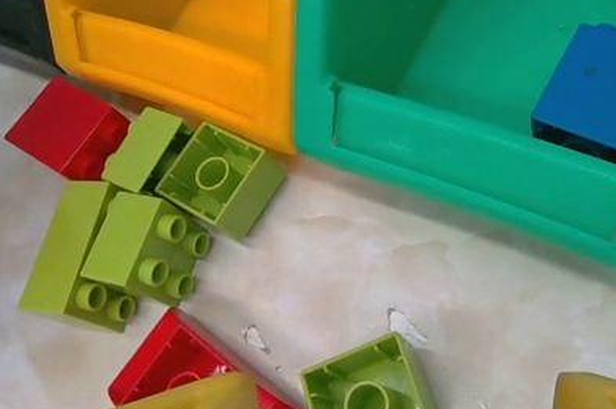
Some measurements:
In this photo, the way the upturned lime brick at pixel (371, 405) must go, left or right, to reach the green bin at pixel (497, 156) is right.
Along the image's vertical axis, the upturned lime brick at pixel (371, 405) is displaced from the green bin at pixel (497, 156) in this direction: down.
